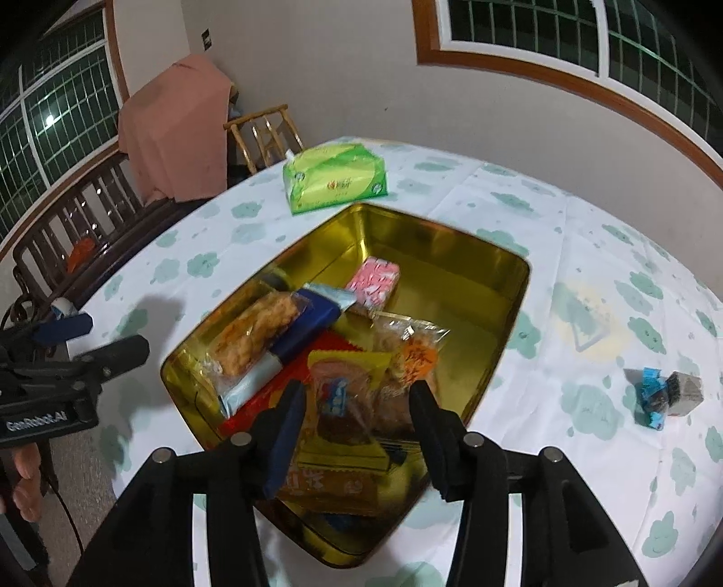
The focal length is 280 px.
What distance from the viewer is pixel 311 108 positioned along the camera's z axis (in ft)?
4.226

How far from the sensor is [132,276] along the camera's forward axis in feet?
1.086

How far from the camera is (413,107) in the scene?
0.973 metres

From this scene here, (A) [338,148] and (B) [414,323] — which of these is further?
(A) [338,148]

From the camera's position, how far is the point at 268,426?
0.267 ft

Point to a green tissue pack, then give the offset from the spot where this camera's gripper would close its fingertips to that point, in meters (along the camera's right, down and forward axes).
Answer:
(335, 179), offset (-0.028, -0.208, 0.199)

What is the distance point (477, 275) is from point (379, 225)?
0.344 feet

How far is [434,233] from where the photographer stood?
231mm

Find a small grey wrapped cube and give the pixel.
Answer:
(687,393)

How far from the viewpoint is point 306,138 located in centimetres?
146.3

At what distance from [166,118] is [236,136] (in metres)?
0.660

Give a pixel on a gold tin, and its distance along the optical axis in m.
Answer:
(457, 253), 0.230 m

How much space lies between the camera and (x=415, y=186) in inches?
14.83

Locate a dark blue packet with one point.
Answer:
(307, 325)

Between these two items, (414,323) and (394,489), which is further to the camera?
(414,323)

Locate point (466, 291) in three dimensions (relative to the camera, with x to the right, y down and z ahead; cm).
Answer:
(9.8, -1.9, 23.4)

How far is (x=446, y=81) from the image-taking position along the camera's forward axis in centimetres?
79.3

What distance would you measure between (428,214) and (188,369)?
307mm

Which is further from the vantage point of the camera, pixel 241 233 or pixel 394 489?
pixel 241 233

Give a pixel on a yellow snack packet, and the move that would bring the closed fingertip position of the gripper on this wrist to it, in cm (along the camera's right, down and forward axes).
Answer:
(348,375), offset (-0.5, -0.8, -0.4)

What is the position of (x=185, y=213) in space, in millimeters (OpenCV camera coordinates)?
(-1278, -742, 1702)

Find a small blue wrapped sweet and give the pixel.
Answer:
(651, 398)

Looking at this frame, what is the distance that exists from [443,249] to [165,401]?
28.3 cm
